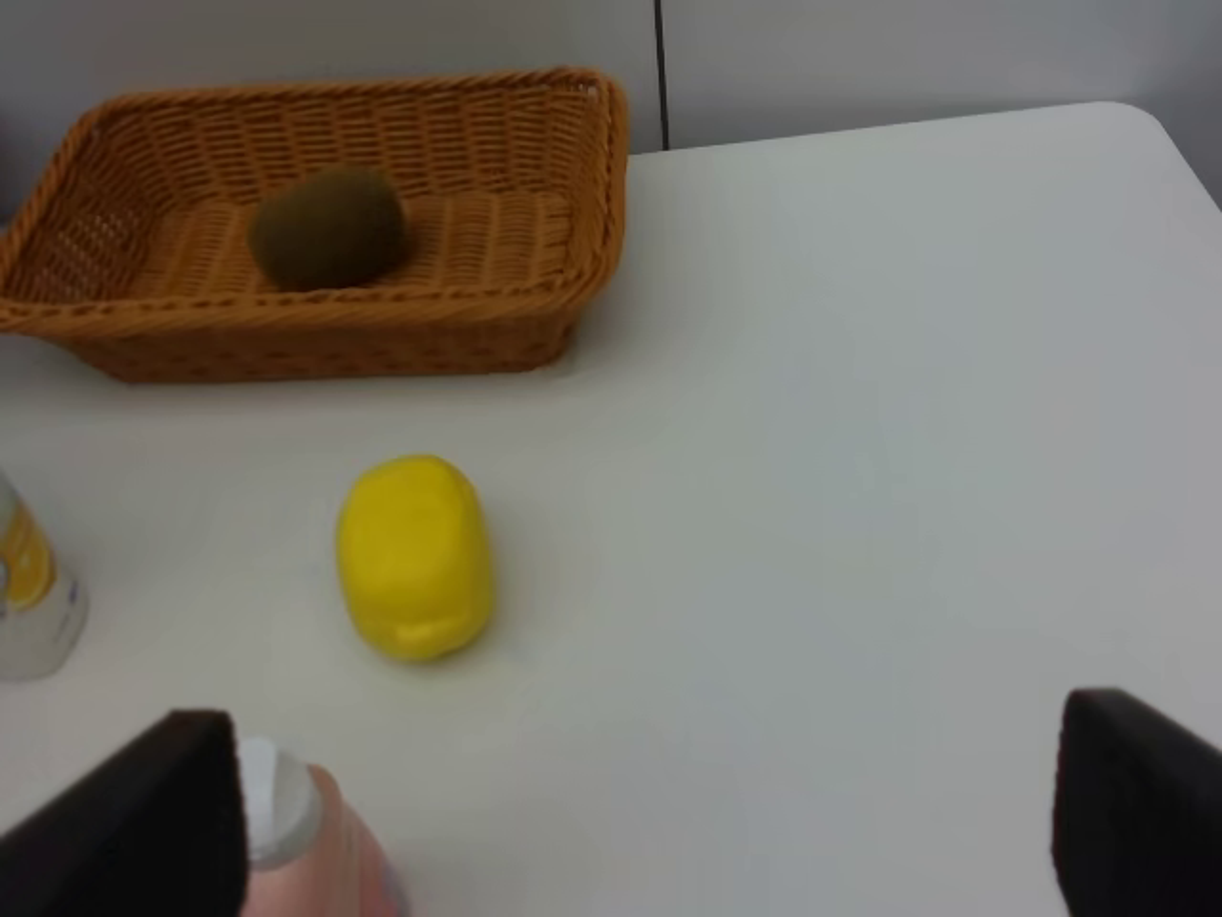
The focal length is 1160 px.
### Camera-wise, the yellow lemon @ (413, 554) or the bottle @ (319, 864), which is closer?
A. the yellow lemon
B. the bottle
B.

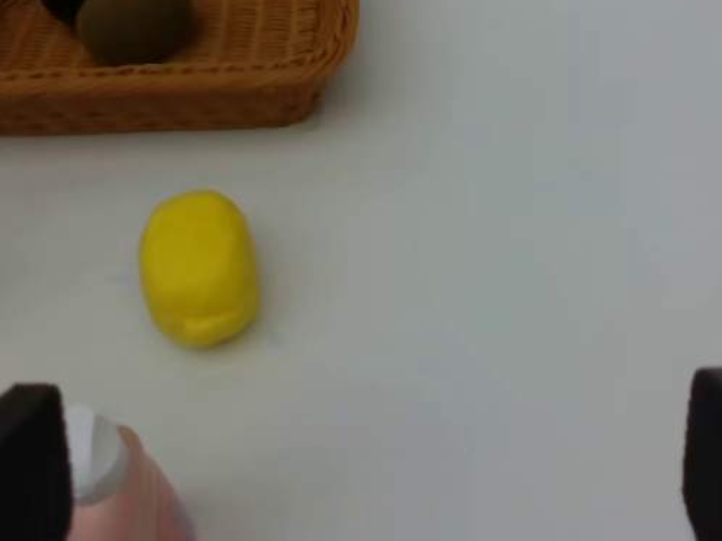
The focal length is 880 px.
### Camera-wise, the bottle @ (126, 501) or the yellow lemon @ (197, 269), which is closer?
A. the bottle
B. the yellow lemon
A.

